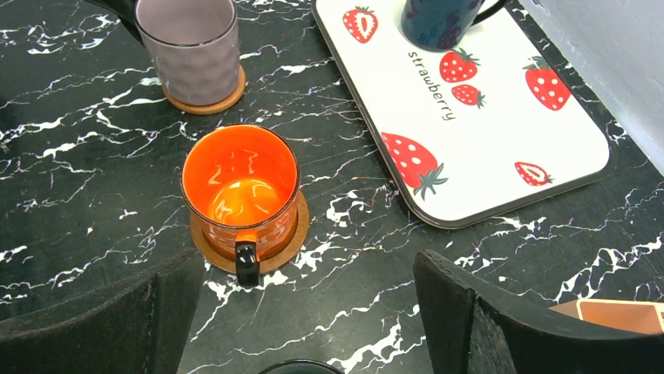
[request] From the fingertips, how far forward (along the gripper axis) is the white strawberry-print tray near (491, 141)?
[reply] 25.1 cm
[request] Ignoring left-right and up-down, how far ahead of the fingers along the tool axis is the brown coaster near (219, 106)?
[reply] 26.5 cm
[request] Depth reading at the navy blue cup near (437, 21)?
[reply] 43.5 cm
[request] Give me the side offset to the brown coaster near (219, 106), measured from the fingertips.
[reply] left 10.4 cm
[request] How far into the scene is the mauve cup near (188, 28), counting from the camera?
[reply] 34.2 cm
